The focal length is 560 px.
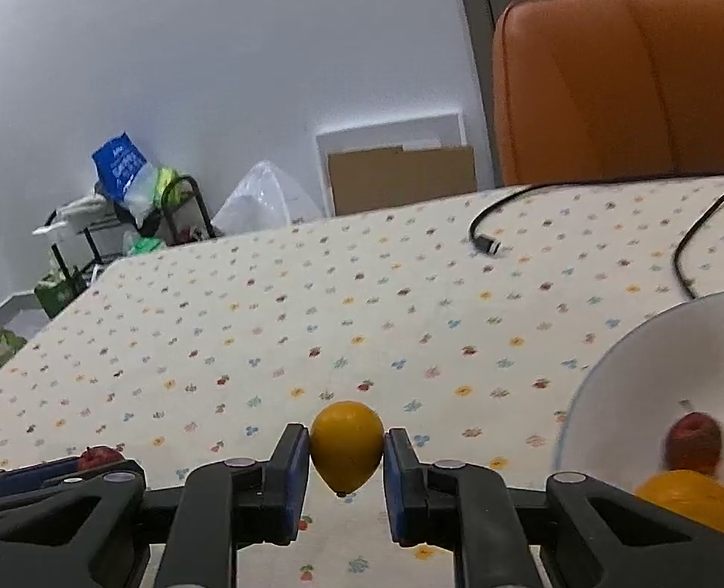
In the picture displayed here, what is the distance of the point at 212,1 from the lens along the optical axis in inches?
60.36

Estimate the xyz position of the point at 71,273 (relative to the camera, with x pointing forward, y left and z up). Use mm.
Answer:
(2035, 1169, 87)

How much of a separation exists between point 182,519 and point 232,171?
1.859 m

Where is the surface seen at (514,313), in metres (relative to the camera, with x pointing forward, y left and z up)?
(0.307, -0.086, -0.011)

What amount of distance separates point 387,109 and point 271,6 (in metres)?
0.481

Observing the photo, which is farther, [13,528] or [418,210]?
[418,210]

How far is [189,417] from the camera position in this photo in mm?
295

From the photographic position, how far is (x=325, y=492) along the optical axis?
0.228 metres

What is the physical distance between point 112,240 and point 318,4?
1.201 meters

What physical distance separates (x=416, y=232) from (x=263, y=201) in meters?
1.255

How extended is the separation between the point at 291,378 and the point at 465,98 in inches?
56.20

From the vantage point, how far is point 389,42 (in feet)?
4.934

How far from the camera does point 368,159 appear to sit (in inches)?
64.56

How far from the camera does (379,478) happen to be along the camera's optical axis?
22.7 centimetres

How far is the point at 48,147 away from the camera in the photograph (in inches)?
76.25

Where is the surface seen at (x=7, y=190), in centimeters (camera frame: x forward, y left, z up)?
(210.4, 158.7, 47.5)

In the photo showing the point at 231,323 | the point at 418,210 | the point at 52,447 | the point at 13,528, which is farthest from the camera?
the point at 418,210

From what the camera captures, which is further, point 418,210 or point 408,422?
point 418,210

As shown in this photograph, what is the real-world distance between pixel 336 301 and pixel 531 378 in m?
0.151

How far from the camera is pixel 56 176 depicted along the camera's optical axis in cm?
200.6

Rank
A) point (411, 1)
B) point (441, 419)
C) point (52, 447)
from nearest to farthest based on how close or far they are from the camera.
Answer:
point (441, 419)
point (52, 447)
point (411, 1)

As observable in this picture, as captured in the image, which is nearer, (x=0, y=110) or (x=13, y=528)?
(x=13, y=528)

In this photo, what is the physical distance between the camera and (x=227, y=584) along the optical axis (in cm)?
5.9
